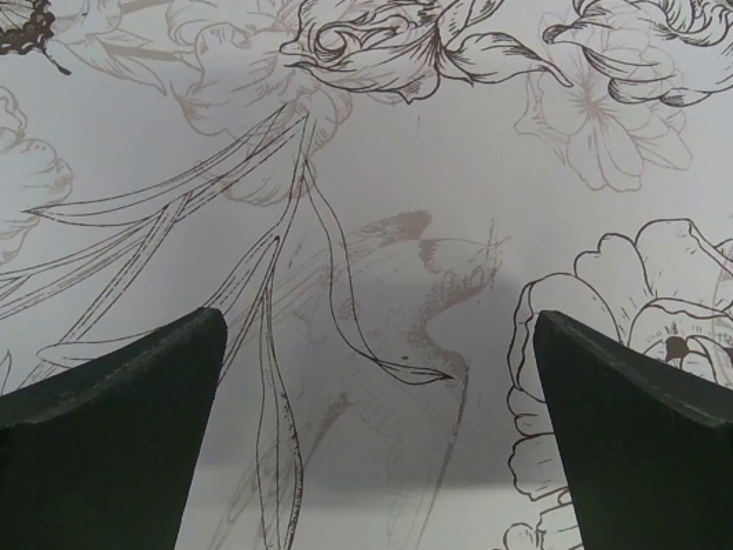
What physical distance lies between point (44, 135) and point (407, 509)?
0.528 ft

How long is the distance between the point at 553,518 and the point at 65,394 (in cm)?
12.9

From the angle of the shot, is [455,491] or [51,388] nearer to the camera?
[51,388]

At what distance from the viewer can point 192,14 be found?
0.177 meters

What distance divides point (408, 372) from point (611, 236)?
74mm

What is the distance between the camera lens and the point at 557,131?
6.56 inches

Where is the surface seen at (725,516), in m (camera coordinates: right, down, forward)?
(0.046, 0.031, 0.068)

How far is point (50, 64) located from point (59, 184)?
4.2 cm

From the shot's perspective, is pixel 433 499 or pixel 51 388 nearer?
pixel 51 388

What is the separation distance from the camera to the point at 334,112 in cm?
17.1

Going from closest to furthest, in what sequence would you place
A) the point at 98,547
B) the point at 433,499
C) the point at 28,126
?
the point at 98,547 → the point at 433,499 → the point at 28,126

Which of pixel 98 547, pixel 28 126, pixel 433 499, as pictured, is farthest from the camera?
pixel 28 126

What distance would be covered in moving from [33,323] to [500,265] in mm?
143

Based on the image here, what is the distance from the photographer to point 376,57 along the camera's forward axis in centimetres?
17.2

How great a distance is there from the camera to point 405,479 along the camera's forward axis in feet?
0.509

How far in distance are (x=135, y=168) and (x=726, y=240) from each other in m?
0.185

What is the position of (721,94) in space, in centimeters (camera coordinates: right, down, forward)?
(11.4, -5.8, 16.6)

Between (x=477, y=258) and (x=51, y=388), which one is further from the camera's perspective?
(x=477, y=258)

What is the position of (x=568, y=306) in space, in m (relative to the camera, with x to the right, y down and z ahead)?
(0.060, 0.009, 0.159)

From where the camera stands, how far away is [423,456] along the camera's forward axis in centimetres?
15.6

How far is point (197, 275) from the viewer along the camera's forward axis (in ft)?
0.543

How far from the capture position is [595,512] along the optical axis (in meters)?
0.108

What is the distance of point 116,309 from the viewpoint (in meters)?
0.165
